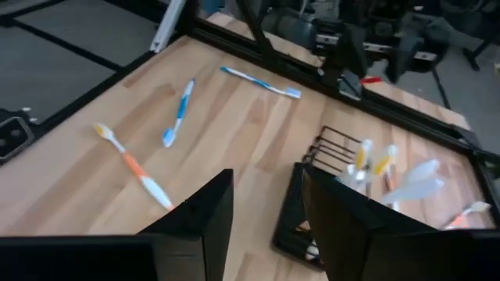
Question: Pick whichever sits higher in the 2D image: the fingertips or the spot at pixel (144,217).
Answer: the fingertips

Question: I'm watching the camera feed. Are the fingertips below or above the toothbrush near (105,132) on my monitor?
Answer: below

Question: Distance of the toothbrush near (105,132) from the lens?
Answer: 37.0 cm

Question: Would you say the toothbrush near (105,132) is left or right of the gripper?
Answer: left

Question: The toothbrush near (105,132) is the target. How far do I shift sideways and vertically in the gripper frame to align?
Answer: 22.2 cm left, then 6.7 cm down

